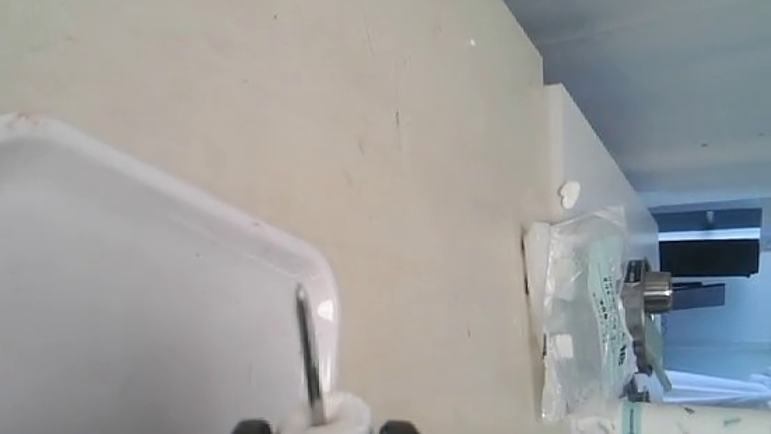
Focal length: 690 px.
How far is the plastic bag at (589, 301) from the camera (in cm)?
77.3
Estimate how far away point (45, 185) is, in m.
0.194
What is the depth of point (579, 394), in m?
0.744
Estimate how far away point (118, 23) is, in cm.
22.6
